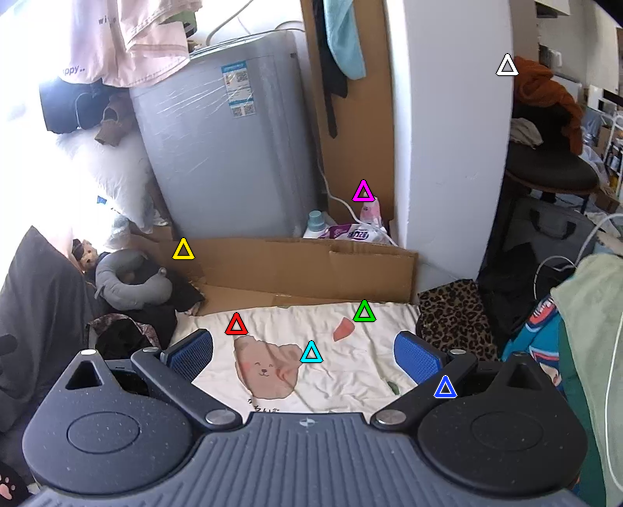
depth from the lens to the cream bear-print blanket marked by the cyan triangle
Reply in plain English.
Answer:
Judging by eye, the cream bear-print blanket marked by the cyan triangle is 80.4 centimeters from the camera.
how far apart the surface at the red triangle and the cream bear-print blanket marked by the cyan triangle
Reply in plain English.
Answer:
The distance of the surface at the red triangle from the cream bear-print blanket marked by the cyan triangle is about 26.7 centimeters.
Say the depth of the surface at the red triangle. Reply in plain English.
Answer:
The surface at the red triangle is at a depth of 90.8 centimeters.
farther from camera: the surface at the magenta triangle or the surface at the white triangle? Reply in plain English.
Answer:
Checking the surface at the magenta triangle against the surface at the white triangle, the farther from the camera turns out to be the surface at the magenta triangle.
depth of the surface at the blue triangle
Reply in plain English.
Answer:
The surface at the blue triangle appears at a camera distance of 6.9 centimeters.
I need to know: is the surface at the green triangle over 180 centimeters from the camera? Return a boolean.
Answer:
False
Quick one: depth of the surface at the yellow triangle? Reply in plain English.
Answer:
Relative to the camera, the surface at the yellow triangle sits at a depth of 98.4 centimeters.
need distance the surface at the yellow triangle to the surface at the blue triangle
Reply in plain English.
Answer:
The distance separating the surface at the yellow triangle and the surface at the blue triangle is roughly 104.5 centimeters.
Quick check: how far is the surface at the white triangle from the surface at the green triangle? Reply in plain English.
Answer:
The 3D distance between the surface at the white triangle and the surface at the green triangle comes to 77.3 centimeters.
